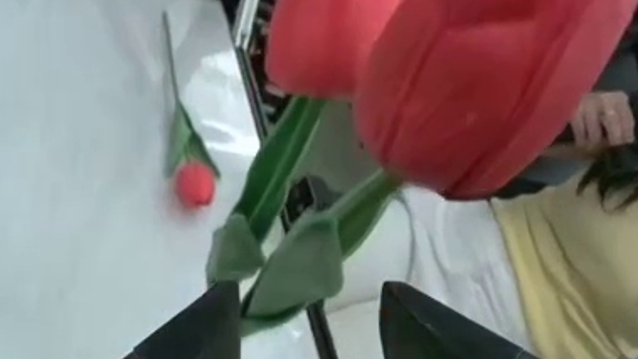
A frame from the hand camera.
Please tell me the depth of the spot at (64, 334) as seen from the camera. Answer: Estimated at 35.9 centimetres.
closer to camera: the spot at (108, 171) or the spot at (529, 255)? Answer: Looks like the spot at (108, 171).
camera to the spot at (22, 17) distance pls Answer: The spot at (22, 17) sits about 54.2 centimetres away.
Between the spot at (130, 159) and the spot at (231, 63), which is at greater depth? Answer: That would be the spot at (231, 63).
If I'm looking through this camera, how far away is the spot at (159, 341)? Answer: I'd estimate 7.6 centimetres.
